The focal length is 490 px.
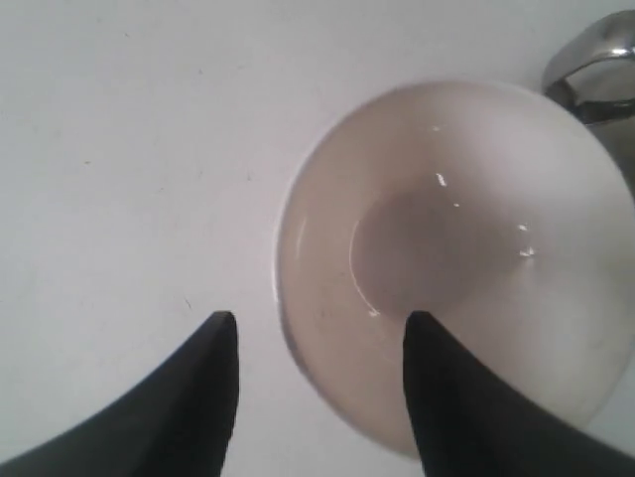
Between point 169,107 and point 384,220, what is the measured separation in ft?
0.32

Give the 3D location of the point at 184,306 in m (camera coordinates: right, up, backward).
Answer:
(-0.051, -0.035, -0.191)

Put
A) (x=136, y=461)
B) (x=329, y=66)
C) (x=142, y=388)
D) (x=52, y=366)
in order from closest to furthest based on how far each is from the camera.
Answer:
(x=136, y=461) < (x=142, y=388) < (x=52, y=366) < (x=329, y=66)

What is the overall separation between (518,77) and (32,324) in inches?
8.75

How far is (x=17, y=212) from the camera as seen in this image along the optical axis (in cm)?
18.7

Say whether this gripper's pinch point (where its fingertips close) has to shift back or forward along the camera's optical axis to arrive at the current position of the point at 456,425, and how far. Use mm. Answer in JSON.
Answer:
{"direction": "back", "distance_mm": 38}

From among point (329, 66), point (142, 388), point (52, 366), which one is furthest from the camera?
point (329, 66)

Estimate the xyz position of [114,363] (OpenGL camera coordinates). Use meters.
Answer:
(-0.076, -0.055, -0.186)

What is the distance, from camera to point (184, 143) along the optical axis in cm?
19.7

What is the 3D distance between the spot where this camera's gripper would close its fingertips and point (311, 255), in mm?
74

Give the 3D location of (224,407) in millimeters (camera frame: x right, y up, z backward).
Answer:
(-19, -40, -103)

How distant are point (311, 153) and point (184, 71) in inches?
2.42

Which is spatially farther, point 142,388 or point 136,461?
point 142,388

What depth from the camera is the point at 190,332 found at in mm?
191

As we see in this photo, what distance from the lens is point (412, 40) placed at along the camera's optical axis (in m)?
0.21

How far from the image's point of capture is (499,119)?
0.21 meters

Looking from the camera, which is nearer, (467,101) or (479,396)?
(479,396)

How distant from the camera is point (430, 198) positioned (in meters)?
0.20

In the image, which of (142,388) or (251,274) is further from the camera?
(251,274)

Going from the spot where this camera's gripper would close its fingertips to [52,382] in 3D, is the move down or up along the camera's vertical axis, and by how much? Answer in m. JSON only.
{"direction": "down", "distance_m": 0.029}

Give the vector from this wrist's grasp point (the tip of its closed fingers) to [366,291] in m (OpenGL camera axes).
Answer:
(0.018, 0.002, -0.073)

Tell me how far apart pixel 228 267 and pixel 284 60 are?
8.9 centimetres

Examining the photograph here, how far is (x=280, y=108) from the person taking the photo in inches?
7.99

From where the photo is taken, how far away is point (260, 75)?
20.3 centimetres

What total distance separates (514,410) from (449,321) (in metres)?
0.12

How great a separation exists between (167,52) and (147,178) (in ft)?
0.17

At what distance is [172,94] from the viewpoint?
0.652 feet
